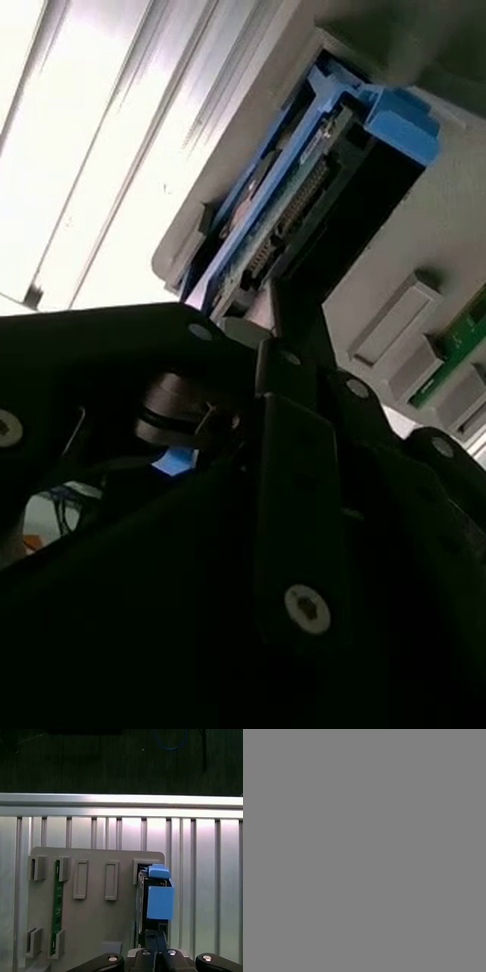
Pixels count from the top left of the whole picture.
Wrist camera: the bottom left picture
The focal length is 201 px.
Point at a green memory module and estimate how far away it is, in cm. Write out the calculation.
Location: (56, 901)
Endpoints: (54, 954), (60, 861)
Size in the image = √((60 - 54)² + (954 - 861)²) = 93 px
Actual size ≈ 13.6 cm
Depth = focal length · actual size / size in the image = 201 · 13.6 / 93 = 29.4 cm
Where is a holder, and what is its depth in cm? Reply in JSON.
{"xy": [97, 921], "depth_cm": 30.7}
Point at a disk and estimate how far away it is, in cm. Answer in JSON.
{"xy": [154, 901], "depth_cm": 15.9}
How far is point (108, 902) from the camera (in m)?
0.307
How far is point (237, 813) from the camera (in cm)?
32.4
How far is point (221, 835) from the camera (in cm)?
32.4
